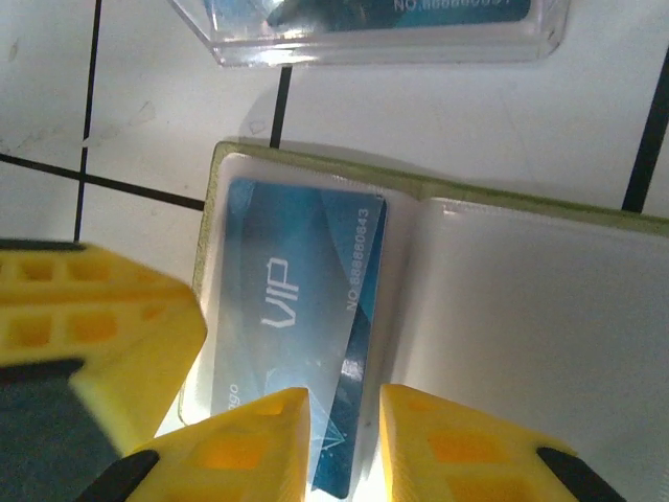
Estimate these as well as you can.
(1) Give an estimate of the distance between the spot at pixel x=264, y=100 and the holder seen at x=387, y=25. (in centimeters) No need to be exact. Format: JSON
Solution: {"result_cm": 5}
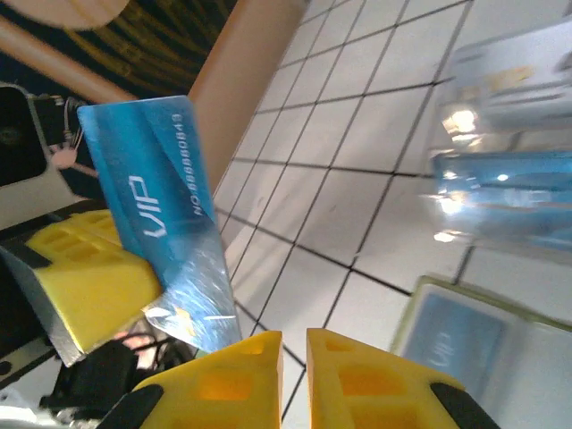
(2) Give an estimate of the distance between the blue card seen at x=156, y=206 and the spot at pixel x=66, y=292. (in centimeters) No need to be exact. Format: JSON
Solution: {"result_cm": 5}
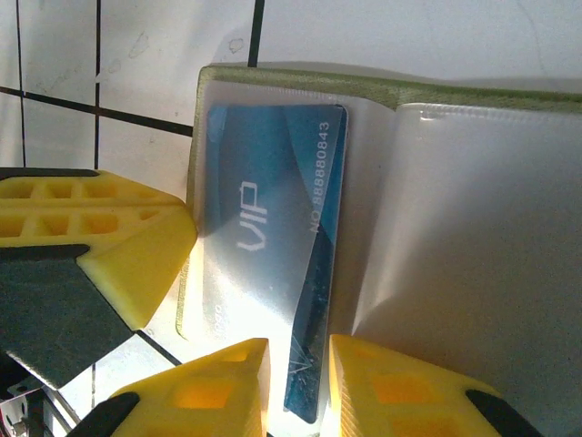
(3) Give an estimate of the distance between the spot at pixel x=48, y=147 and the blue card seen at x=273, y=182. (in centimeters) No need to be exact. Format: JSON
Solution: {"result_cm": 18}
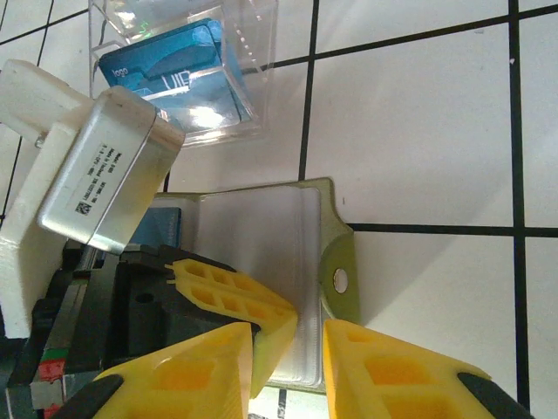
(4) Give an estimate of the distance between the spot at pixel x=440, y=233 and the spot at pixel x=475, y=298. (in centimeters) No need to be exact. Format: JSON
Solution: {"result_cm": 3}
